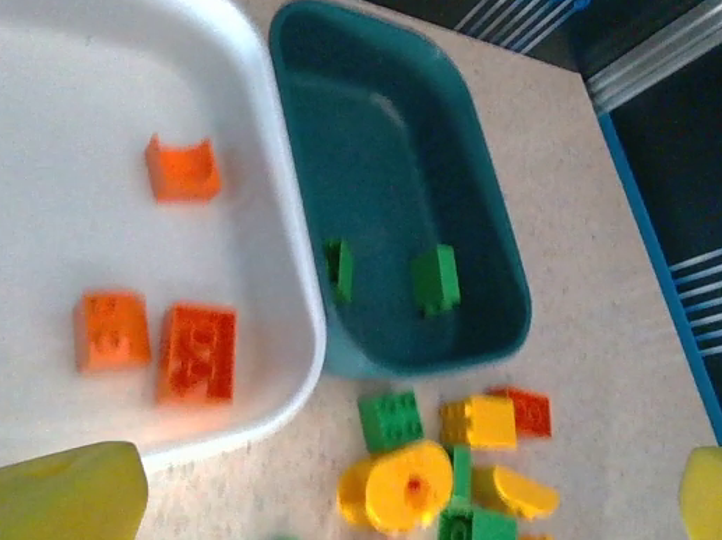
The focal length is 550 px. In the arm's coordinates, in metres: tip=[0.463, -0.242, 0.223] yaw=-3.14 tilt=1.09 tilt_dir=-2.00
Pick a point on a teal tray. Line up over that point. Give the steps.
Teal tray: pixel (377, 123)
Spot straight below the gripper: (123, 512)
Gap right in the image ≈ 0.120 m
Gap up in the image ≈ 0.286 m
Image right, in the arm's axes = (cos(yaw), sin(yaw)) = (cos(-3.14), sin(-3.14)) = (-1.000, -0.002)
Image up, in the arm's axes = (-sin(yaw), cos(yaw)) = (0.002, -1.000)
Move = gap right × image right + gap up × image up = 0.120 × (-1.000, -0.002) + 0.286 × (0.002, -1.000) = (-0.119, -0.286) m
Goal = tip + move = (0.463, -0.242) + (-0.119, -0.286) = (0.344, -0.528) m
Distance to move = √((-0.119)² + (-0.286)²) = 0.310 m
Already lined up (within 0.02 m)? 0.310 ≥ 0.02, so no
